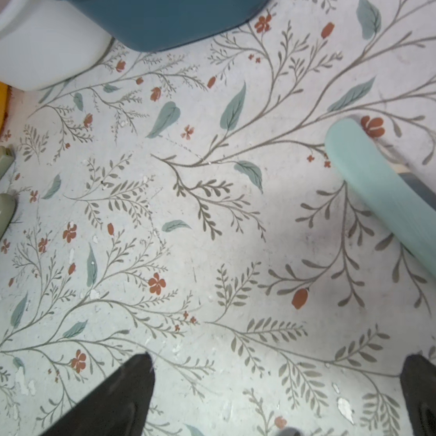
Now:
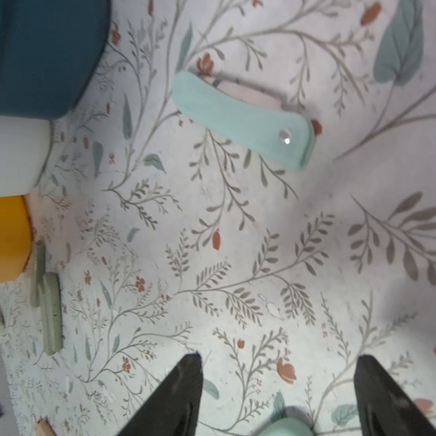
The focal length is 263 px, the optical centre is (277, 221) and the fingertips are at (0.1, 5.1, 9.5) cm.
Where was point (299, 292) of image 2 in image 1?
[390, 407]
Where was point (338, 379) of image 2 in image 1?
out of view
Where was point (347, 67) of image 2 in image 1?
out of view
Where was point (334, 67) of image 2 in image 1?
out of view
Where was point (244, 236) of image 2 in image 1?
[342, 315]
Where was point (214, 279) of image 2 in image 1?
[275, 335]
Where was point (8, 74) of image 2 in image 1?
out of view
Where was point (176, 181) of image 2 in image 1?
[272, 209]
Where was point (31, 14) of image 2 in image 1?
out of view
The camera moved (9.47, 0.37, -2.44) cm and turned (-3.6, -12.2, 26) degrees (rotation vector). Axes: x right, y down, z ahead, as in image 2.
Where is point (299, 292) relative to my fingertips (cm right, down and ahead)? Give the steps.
Same point in image 1: (390, 407)
Lens distortion: small
With the camera's turn undone = (390, 407) rotated by (3.6, 12.2, -26) degrees = (536, 322)
Shift in x = 536 − 299 = 237 px
Pixels from centre = 536 − 277 = 259 px
Depth = (focal length × move right − pixels from centre × move ahead) / shift = (263 × 9.47 − 259 × (-2.44)) / 237 = (2490.61 − (-631.96)) / 237 = 3122.57 / 237 = 13.2 cm
Right of the camera ≈ 1.1 cm
Down from the camera ≈ 3.3 cm
From the fingertips = (right, down, depth) − fingertips = (1.1, 3.3, 13.2) − (0.1, 5.1, 9.5) = (1.0, -1.8, 3.7) cm
Between the fingers? no
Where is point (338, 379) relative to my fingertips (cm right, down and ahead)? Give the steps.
Same point in image 1: out of view, so can't triangulate
Depth ≈ 12.8 cm
Right of the camera ≈ 3.0 cm
Down from the camera ≈ 7.2 cm
From the fingertips = (right, down, depth) − fingertips = (3.0, 7.2, 12.8) − (0.1, 5.1, 9.5) = (2.9, 2.1, 3.3) cm
Between the fingers? no
